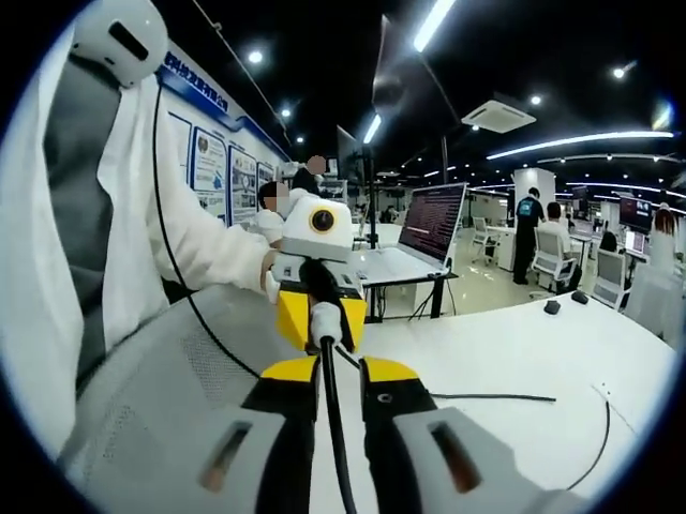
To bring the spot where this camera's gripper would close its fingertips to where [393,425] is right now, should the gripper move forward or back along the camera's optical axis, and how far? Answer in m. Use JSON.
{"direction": "back", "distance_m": 0.069}

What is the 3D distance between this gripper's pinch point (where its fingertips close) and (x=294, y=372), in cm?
4.6

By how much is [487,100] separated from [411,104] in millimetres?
2566

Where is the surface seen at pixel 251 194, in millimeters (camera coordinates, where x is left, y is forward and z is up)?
(1346, 3058, 957)

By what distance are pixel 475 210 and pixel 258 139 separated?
5.240 metres

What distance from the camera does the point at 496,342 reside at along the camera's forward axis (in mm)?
451

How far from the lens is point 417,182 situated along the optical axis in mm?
4787

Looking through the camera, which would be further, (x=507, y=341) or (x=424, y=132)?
(x=424, y=132)

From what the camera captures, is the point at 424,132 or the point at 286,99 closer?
the point at 424,132

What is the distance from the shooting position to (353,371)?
1.363ft

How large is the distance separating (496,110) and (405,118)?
276.4cm

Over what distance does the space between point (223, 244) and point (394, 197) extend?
4959mm

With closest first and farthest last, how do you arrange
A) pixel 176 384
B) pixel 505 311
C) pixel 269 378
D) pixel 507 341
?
pixel 269 378
pixel 176 384
pixel 507 341
pixel 505 311

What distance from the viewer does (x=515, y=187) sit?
14.453 ft

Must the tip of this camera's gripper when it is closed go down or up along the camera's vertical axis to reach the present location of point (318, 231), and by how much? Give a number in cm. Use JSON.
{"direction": "up", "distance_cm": 9.0}

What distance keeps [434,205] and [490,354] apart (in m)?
0.466

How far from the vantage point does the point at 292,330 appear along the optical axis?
6.36 inches

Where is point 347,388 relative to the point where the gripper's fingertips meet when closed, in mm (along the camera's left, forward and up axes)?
(-5, 242, -175)

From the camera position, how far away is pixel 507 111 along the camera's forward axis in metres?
1.911

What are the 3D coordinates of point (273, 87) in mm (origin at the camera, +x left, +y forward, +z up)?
(997, 2475, 2497)

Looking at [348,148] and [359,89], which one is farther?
[359,89]

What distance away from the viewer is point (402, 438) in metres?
0.049

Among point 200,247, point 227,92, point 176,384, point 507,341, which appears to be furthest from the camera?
point 227,92

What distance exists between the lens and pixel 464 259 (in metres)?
4.301

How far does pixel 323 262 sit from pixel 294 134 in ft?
16.716

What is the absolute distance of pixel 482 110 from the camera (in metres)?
2.120

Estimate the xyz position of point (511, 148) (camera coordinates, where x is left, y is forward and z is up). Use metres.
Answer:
(-3.719, 3.492, 2.442)
